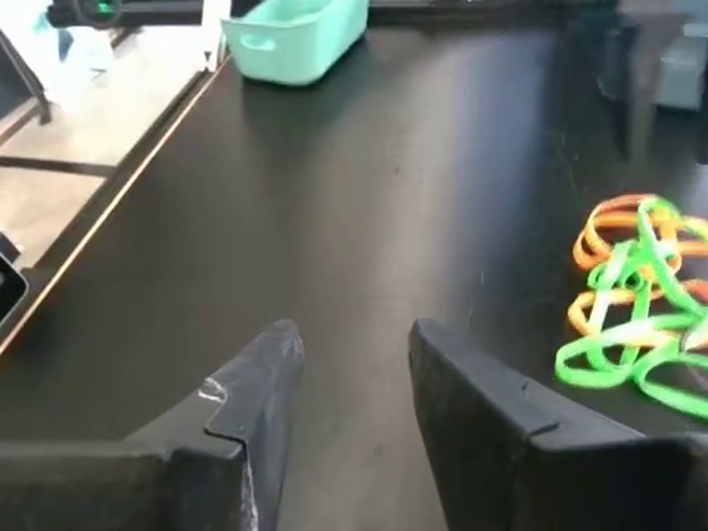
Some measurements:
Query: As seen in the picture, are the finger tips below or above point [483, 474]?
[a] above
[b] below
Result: [a] above
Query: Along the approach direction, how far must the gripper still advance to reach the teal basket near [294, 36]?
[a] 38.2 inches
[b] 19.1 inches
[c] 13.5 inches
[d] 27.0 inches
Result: [c] 13.5 inches
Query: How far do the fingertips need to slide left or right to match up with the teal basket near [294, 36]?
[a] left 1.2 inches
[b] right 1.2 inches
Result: [a] left 1.2 inches
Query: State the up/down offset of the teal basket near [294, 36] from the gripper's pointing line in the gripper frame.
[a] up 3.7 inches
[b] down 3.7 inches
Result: [a] up 3.7 inches
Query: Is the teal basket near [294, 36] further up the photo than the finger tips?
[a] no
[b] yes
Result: [b] yes
